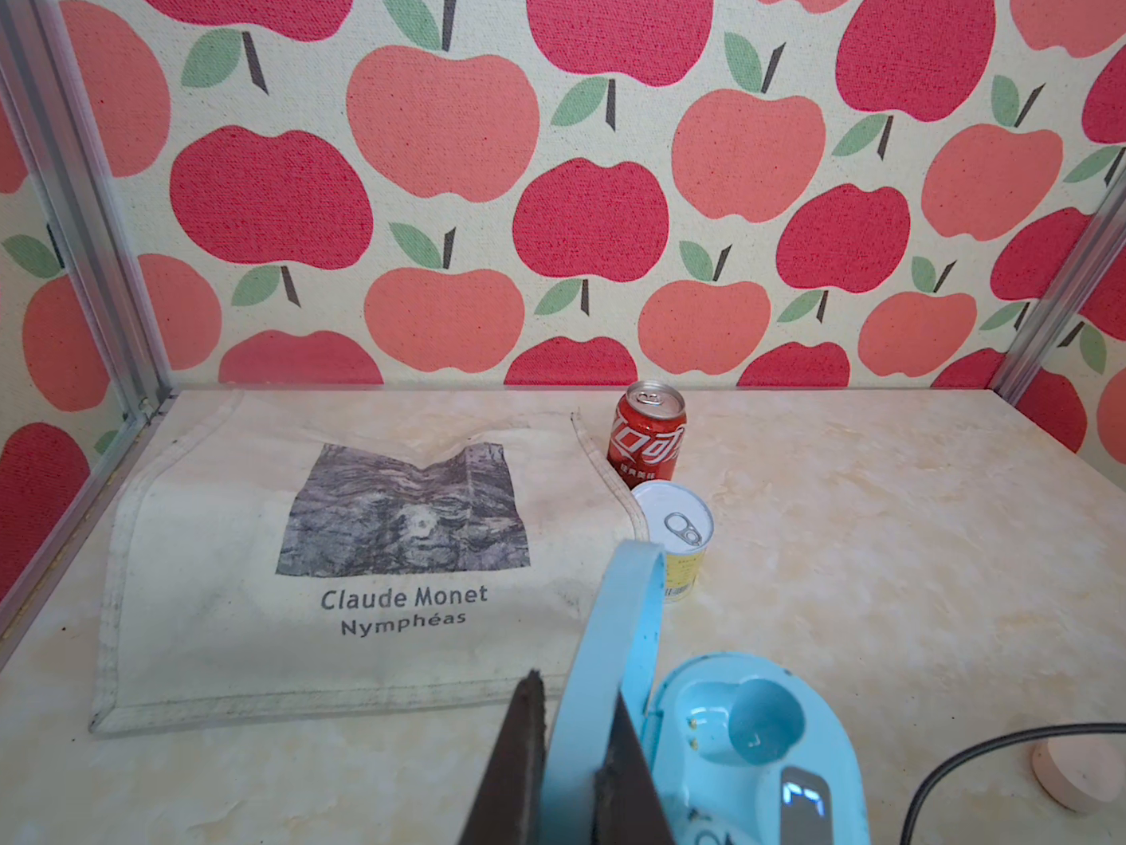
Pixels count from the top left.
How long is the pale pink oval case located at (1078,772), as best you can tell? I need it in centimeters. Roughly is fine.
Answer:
6 cm.
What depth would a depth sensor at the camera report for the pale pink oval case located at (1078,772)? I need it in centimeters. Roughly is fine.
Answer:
36 cm.
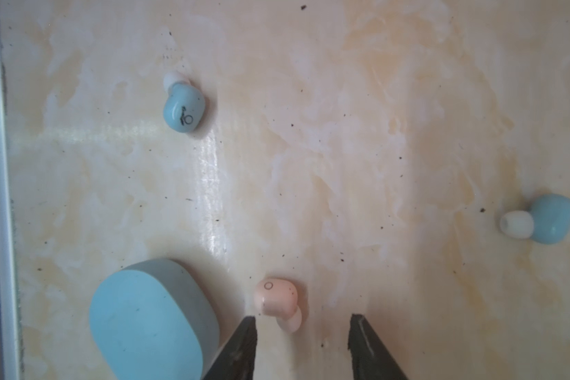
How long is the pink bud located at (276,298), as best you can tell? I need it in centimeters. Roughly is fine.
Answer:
3 cm.
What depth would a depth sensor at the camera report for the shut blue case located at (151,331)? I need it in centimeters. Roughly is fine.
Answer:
10 cm.
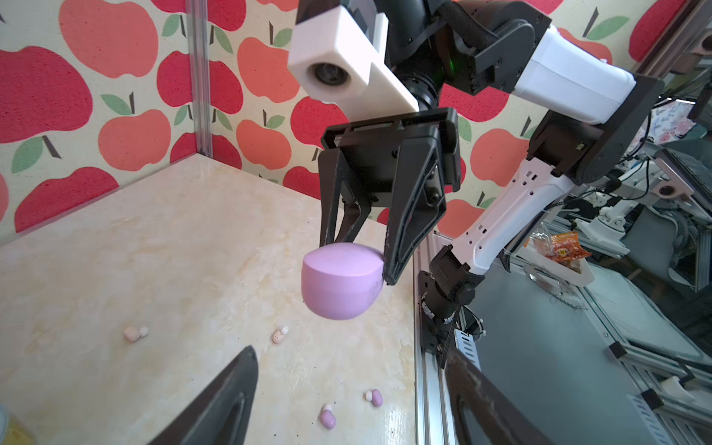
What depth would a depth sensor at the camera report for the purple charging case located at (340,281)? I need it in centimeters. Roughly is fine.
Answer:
12 cm.
